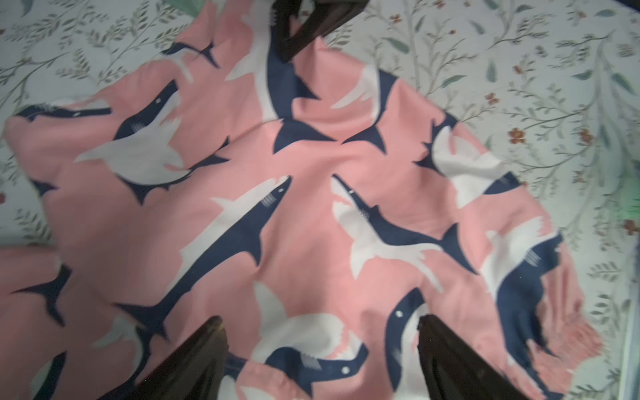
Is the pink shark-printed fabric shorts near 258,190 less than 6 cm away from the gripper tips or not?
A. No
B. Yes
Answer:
A.
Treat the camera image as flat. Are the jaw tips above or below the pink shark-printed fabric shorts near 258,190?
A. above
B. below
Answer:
B.
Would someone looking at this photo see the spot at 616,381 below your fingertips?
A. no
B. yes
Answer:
B.
